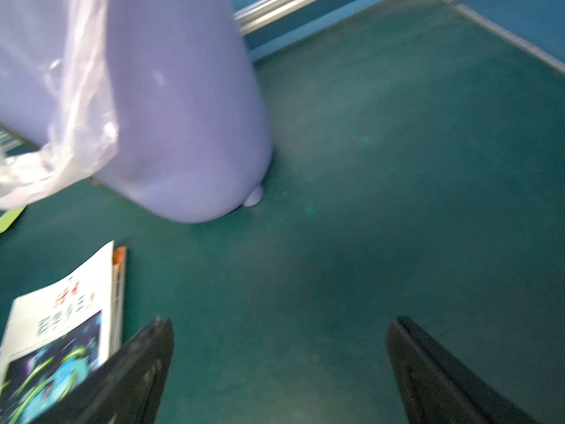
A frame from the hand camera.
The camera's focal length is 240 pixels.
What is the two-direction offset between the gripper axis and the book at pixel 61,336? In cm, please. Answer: Left: 28.1 cm / down: 19.8 cm
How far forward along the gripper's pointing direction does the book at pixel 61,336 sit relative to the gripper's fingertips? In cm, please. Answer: Approx. 14.1 cm
